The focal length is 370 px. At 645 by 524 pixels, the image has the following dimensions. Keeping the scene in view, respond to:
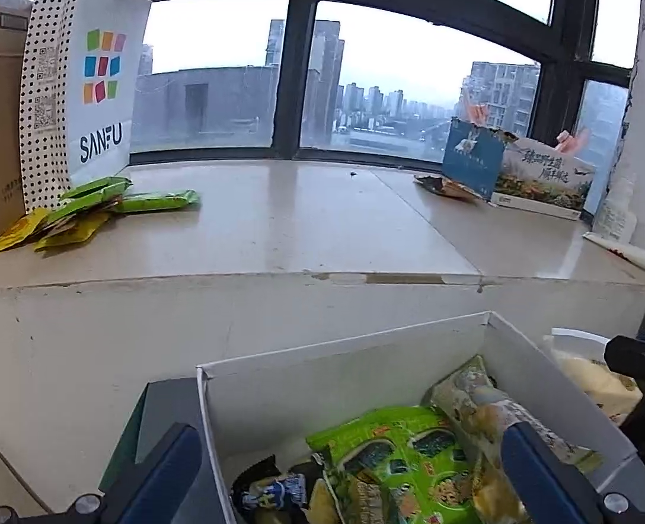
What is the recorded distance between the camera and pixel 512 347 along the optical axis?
316mm

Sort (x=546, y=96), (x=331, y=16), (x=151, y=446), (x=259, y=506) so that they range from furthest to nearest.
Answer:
(x=546, y=96) > (x=331, y=16) > (x=151, y=446) > (x=259, y=506)

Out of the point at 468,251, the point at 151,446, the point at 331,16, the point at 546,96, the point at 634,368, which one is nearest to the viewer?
the point at 634,368

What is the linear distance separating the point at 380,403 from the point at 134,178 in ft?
2.039

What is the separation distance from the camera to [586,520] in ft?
0.157

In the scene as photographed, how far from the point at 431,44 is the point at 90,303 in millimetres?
899

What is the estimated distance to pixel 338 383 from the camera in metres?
0.298

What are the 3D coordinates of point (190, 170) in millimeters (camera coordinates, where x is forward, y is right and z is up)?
(697, -269, 192)

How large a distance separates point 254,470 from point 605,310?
579 millimetres

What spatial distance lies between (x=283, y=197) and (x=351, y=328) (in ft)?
0.867

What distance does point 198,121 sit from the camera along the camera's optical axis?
31.32 inches

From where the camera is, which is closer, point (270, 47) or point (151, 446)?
point (151, 446)

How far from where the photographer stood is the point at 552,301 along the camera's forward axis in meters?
0.432

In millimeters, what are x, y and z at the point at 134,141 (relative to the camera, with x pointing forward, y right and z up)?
(772, -455, 307)

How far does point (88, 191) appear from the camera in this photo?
0.412m

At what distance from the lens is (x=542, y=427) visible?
0.226m

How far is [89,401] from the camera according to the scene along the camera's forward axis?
367 millimetres

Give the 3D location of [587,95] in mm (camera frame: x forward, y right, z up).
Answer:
(762, 725, 517)

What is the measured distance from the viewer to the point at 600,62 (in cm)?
66.8

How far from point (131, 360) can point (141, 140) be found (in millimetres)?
630

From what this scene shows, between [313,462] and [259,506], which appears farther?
[313,462]

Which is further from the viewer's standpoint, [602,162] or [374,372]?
[602,162]

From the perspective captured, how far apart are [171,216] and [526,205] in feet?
2.275
